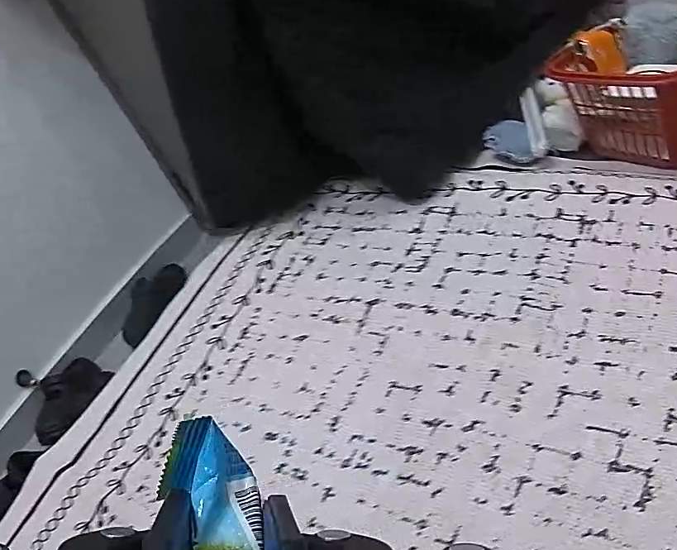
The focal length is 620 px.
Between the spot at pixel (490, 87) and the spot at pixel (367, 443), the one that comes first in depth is the spot at pixel (367, 443).
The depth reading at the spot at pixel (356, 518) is 32.0 cm.
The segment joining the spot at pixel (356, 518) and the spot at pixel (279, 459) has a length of 7.2 cm.
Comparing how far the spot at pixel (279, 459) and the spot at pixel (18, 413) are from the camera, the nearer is the spot at pixel (279, 459).
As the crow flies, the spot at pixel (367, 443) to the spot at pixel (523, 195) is 22.6 cm.
